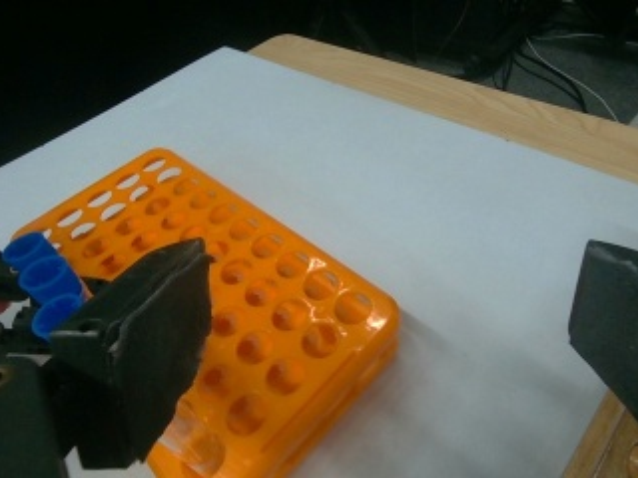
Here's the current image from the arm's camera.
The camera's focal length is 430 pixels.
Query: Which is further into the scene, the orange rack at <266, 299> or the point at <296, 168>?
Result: The point at <296, 168>.
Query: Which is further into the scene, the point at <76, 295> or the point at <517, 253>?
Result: The point at <517, 253>.
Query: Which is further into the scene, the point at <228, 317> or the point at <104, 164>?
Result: The point at <104, 164>.
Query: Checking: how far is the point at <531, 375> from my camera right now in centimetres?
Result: The camera is 21.8 centimeters from the point at <531, 375>.
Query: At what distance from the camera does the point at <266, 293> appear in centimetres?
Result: Roughly 23.3 centimeters from the viewpoint.
